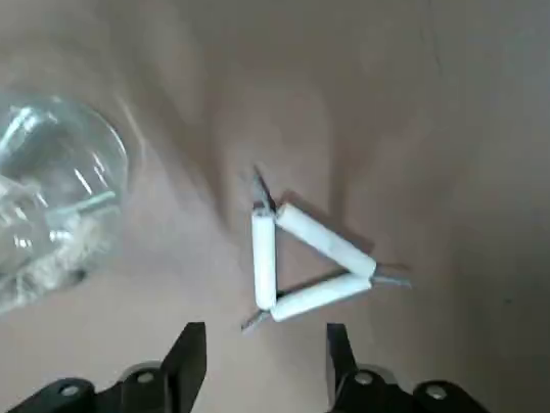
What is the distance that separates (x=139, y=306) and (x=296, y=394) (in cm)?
12.0

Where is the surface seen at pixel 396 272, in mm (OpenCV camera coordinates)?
(65, 36, 211)

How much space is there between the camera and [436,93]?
0.17 meters

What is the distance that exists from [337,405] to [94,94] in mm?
148

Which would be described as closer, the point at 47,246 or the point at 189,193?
the point at 47,246

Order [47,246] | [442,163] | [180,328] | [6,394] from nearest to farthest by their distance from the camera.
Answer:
1. [47,246]
2. [442,163]
3. [180,328]
4. [6,394]

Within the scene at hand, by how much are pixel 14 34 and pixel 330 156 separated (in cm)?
13.4

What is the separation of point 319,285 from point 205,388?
112 mm

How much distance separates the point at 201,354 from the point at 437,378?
0.602ft

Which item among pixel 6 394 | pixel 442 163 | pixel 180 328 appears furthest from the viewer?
pixel 6 394

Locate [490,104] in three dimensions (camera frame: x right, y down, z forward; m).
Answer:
(0.093, -0.044, 0.167)

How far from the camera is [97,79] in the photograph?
16.2 cm

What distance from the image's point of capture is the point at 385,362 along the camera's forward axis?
246 mm

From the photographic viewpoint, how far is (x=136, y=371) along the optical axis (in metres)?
0.11

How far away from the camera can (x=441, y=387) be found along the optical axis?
0.319 feet

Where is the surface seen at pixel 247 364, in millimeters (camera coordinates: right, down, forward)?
(-17, 98, 245)

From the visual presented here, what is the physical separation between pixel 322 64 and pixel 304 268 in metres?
0.10

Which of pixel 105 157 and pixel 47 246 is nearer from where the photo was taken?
pixel 47 246

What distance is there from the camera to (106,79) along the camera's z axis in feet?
0.53

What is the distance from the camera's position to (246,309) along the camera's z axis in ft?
0.73

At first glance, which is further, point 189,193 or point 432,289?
point 432,289

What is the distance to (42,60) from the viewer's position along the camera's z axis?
0.16 m

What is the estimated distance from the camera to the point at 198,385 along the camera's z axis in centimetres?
13.7
